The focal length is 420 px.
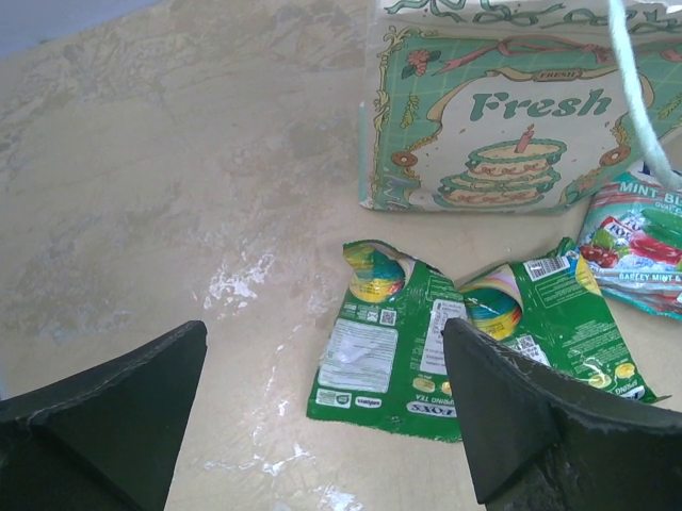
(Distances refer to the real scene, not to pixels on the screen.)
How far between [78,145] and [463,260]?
1.334ft

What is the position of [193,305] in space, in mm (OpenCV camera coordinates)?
(-142, 43, 383)

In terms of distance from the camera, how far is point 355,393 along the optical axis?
1.134ft

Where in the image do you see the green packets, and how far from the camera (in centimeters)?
(384, 340), 33.4 centimeters

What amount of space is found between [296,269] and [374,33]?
0.241 metres

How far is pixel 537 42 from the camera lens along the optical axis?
0.190 metres

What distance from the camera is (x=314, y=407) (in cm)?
35.0

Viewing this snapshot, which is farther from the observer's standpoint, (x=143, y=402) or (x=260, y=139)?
(x=260, y=139)

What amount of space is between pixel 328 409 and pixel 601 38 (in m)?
0.310

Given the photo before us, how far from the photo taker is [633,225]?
0.365 meters

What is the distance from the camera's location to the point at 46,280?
1.273ft

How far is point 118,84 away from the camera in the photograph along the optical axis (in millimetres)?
441

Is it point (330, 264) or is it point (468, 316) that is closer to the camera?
point (468, 316)

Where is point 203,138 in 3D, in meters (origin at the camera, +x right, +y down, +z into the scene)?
(-0.148, -0.124, 0.425)

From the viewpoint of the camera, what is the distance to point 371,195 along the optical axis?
14.65 inches

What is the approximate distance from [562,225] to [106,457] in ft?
1.368

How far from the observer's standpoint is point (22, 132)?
0.427m
